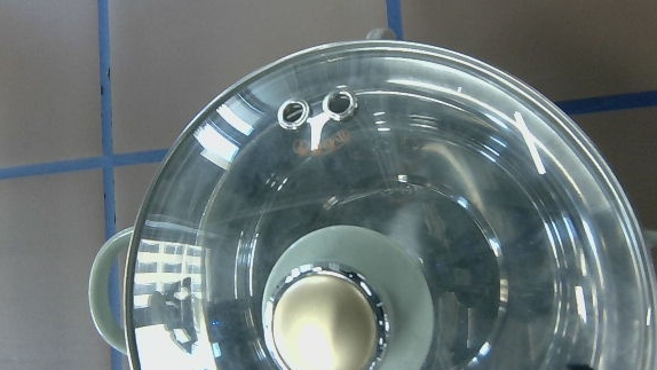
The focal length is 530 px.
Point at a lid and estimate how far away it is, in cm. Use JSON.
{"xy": [324, 266], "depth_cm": 18.1}
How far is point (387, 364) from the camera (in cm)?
19.6
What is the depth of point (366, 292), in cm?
17.7
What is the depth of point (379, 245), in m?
0.202
